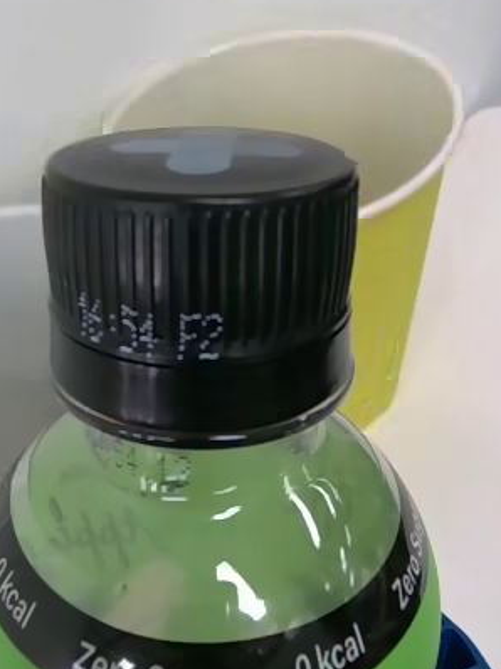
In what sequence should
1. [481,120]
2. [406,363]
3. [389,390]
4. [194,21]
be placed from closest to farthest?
[194,21] < [389,390] < [406,363] < [481,120]

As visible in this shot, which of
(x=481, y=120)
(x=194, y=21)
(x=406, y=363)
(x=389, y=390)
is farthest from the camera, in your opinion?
(x=481, y=120)

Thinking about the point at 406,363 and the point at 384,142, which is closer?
the point at 384,142

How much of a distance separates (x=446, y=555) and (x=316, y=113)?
0.314 metres

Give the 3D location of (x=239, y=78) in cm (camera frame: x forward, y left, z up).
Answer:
(45.9, 0.8, 17.2)

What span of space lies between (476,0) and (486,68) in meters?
0.085

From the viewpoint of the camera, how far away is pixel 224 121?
471mm

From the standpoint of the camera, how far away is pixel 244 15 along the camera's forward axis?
1.511 feet

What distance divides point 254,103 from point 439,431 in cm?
27.3

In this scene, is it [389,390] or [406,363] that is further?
[406,363]

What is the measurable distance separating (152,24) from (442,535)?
37.9 cm

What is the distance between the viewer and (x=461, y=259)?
24.41 inches

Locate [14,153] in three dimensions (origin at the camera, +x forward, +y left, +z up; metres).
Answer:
(0.390, 0.140, 0.107)

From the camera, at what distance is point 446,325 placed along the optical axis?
1.870 ft

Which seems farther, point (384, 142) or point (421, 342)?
point (421, 342)

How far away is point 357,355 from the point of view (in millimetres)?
420

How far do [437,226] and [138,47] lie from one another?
352mm

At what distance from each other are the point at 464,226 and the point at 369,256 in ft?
1.082

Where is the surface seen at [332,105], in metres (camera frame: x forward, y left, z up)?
(0.467, -0.055, 0.156)

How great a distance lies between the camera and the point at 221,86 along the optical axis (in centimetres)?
45.8

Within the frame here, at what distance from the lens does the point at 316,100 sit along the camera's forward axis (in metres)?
0.468

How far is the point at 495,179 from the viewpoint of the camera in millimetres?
690

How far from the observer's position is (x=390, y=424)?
1.677 feet
